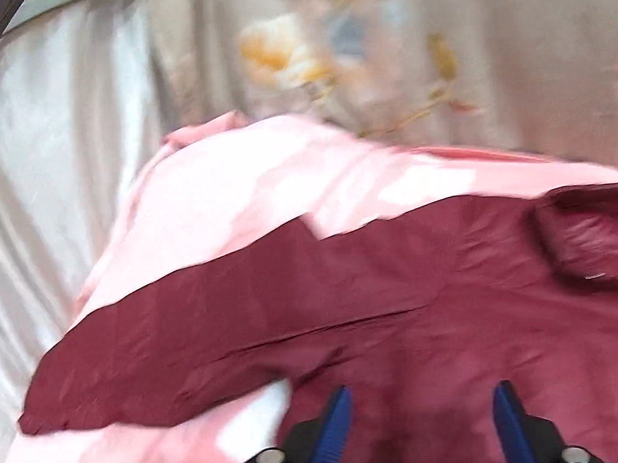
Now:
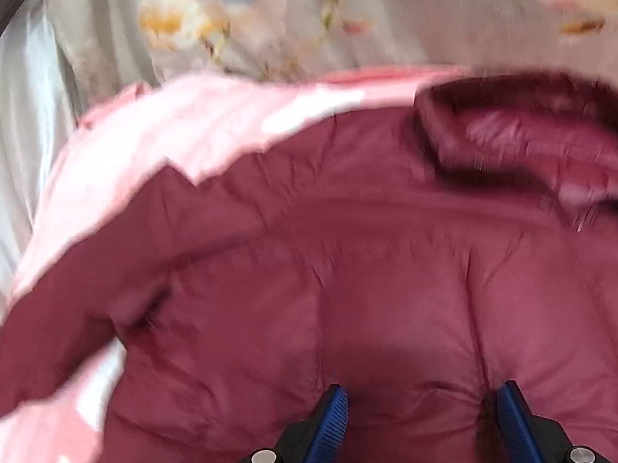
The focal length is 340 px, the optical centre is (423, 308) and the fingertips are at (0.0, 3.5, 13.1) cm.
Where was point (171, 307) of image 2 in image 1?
[347, 368]
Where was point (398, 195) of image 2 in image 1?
[523, 287]
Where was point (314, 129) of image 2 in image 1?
[438, 208]
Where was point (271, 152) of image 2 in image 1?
[406, 227]
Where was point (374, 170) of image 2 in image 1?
[503, 261]
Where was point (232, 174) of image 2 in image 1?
[372, 242]
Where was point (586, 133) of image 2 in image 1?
out of view
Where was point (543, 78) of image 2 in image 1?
out of view
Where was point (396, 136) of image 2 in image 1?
[516, 230]
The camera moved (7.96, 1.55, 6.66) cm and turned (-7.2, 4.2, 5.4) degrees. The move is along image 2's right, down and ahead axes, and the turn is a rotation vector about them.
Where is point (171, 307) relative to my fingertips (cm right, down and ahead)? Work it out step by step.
In image 1: (347, 368)
Lens distortion: too large to triangulate
Depth by eye ≈ 15.7 cm
Right of the camera ≈ -14.6 cm
Down from the camera ≈ 0.0 cm
Offset = (right, down, depth) - fingertips = (-14.6, 0.0, 15.7) - (0.0, 3.5, 13.1) = (-14.6, -3.5, 2.6) cm
Is that point where the fingertips would close? no
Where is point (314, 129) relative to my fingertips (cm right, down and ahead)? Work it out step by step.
In image 1: (438, 208)
Lens distortion: too large to triangulate
Depth by eye ≈ 24.9 cm
Right of the camera ≈ -9.3 cm
Down from the camera ≈ -15.2 cm
Offset = (right, down, depth) - fingertips = (-9.3, -15.2, 24.9) - (0.0, 3.5, 13.1) = (-9.3, -18.7, 11.8) cm
Is that point where the fingertips would close? no
